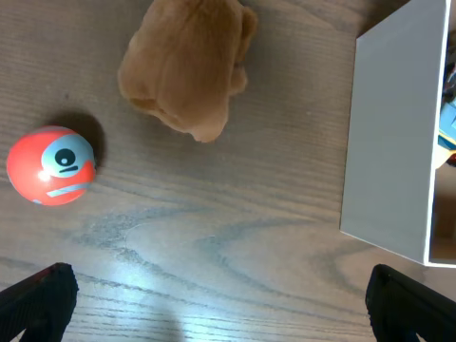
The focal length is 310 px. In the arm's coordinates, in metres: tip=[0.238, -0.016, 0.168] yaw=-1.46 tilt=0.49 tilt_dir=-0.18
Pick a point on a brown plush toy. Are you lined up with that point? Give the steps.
Brown plush toy: at (181, 74)
Spot straight below the gripper: (186, 210)
Gap right in the image ≈ -0.008 m
Gap up in the image ≈ 0.098 m
Image right, in the arm's axes = (cos(yaw), sin(yaw)) = (cos(-1.46), sin(-1.46)) = (0.111, -0.994)
Image up, in the arm's axes = (-sin(yaw), cos(yaw)) = (0.994, 0.111)
Move = gap right × image right + gap up × image up = -0.008 × (0.111, -0.994) + 0.098 × (0.994, 0.111) = (0.097, 0.019) m
Target = tip + move = (0.238, -0.016) + (0.097, 0.019) = (0.335, 0.003) m
Length of the move = √(0.097² + 0.019²) = 0.099 m
Lined up (within 0.02 m)? 0.099 ≥ 0.02, so no
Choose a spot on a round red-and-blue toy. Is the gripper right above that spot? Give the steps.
Round red-and-blue toy: at (50, 164)
Spot straight below the gripper: (186, 210)
Gap right in the image ≈ -0.094 m
Gap up in the image ≈ 0.038 m
Image right, in the arm's axes = (cos(yaw), sin(yaw)) = (cos(-1.46), sin(-1.46)) = (0.111, -0.994)
Image up, in the arm's axes = (-sin(yaw), cos(yaw)) = (0.994, 0.111)
Move = gap right × image right + gap up × image up = -0.094 × (0.111, -0.994) + 0.038 × (0.994, 0.111) = (0.027, 0.098) m
Target = tip + move = (0.238, -0.016) + (0.027, 0.098) = (0.265, 0.082) m
Length of the move = √(0.027² + 0.098²) = 0.102 m
Lined up (within 0.02 m)? 0.102 ≥ 0.02, so no
